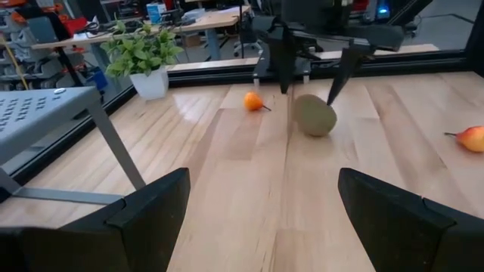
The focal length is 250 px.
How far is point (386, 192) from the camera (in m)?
0.079
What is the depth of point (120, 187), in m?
0.336
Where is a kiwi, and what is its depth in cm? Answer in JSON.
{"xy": [313, 114], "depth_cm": 35.9}
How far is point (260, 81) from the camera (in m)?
0.554
